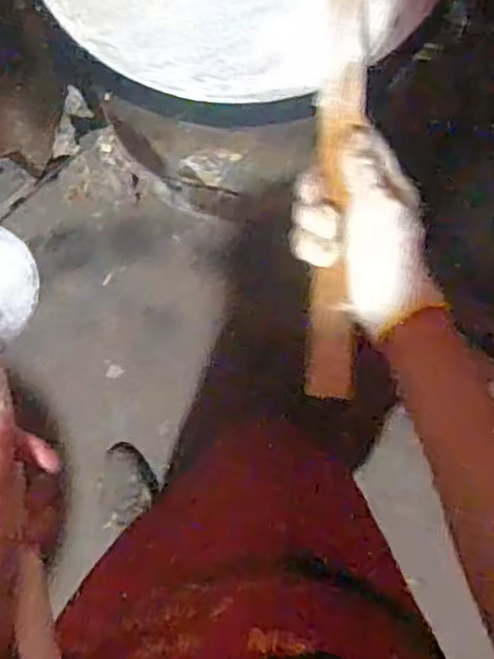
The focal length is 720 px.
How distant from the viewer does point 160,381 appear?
137.7cm

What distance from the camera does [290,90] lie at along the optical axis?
0.540 metres

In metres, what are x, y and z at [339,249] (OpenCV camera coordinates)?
(0.062, -0.056, 0.494)

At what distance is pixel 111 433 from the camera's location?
4.479 feet

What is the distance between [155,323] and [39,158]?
0.463 meters

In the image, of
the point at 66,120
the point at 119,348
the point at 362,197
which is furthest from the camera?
the point at 119,348

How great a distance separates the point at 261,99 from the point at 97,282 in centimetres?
85.6

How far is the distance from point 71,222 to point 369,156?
0.940 m

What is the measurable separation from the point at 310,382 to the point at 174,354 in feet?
2.939

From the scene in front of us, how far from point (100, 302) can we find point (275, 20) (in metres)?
0.888

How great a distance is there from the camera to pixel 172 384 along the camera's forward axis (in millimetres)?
1378

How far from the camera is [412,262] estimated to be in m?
0.486

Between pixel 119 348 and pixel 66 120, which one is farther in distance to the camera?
pixel 119 348

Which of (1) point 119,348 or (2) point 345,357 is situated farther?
(1) point 119,348

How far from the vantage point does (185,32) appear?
0.556 metres

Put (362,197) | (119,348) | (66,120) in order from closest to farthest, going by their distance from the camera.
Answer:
1. (362,197)
2. (66,120)
3. (119,348)

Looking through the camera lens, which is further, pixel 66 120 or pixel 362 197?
pixel 66 120

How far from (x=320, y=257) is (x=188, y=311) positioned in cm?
88.8

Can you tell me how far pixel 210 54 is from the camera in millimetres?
552

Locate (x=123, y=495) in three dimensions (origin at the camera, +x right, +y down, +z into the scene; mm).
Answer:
(-226, 291, 1360)

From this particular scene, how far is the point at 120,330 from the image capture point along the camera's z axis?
1.362m

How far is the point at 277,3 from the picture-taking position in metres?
0.543

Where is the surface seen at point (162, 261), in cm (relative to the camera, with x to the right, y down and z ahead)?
(-16.1, -13.1, 135.4)
